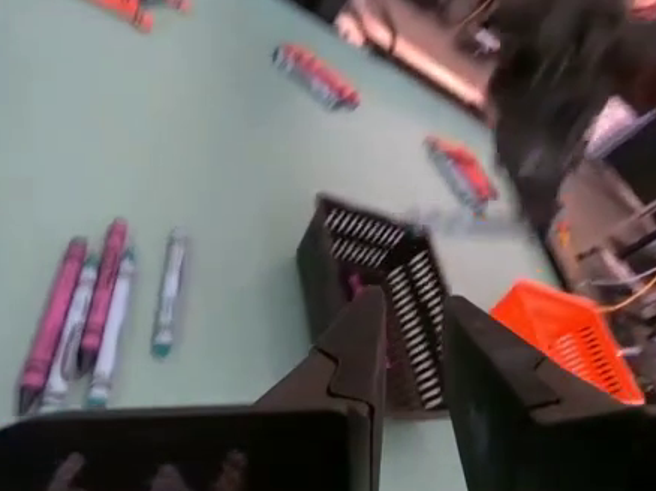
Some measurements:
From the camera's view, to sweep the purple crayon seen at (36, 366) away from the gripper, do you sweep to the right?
no
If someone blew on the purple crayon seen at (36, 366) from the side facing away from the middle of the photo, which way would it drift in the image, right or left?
right
